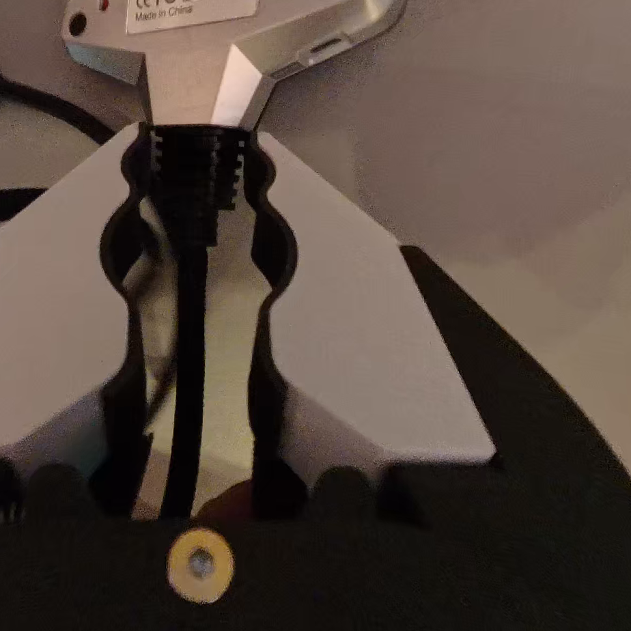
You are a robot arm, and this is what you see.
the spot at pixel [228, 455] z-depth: 22.5 cm
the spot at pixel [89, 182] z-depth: 9.8 cm
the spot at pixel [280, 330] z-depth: 8.1 cm
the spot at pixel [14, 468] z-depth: 6.2 cm
